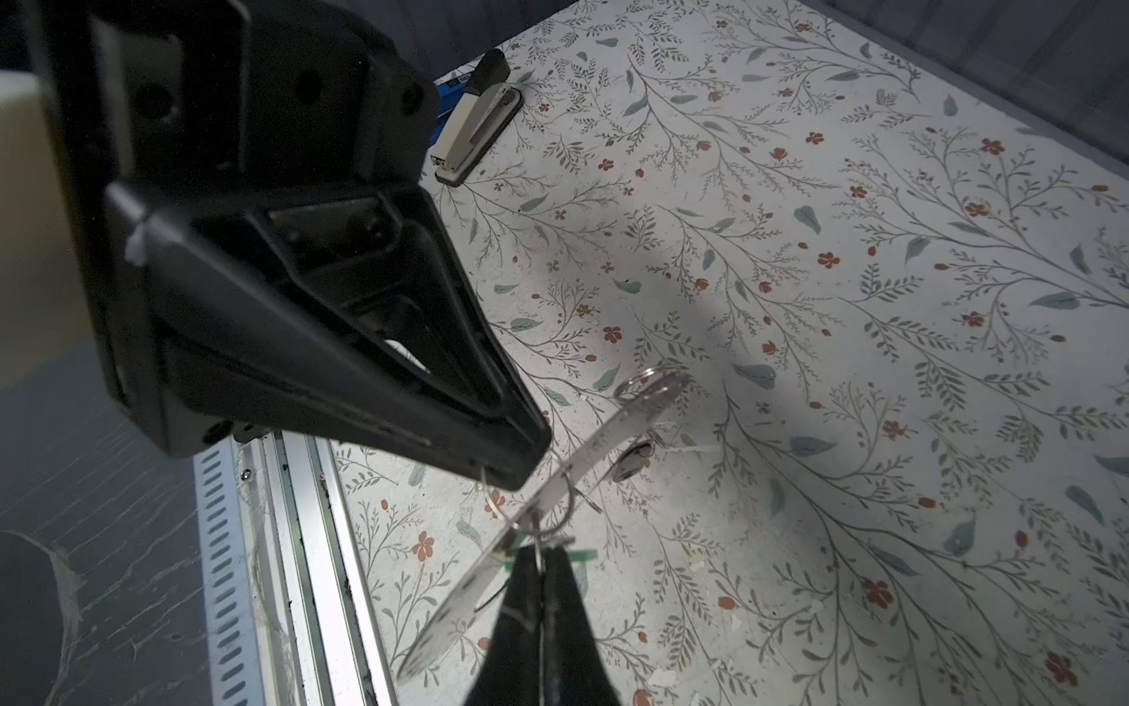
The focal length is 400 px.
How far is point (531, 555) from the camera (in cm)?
8.8
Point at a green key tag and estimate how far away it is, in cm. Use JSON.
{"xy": [584, 556], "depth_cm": 26.5}
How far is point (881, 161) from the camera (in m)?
0.383
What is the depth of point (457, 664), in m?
0.278
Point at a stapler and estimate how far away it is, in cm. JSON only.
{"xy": [477, 134], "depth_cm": 47.9}
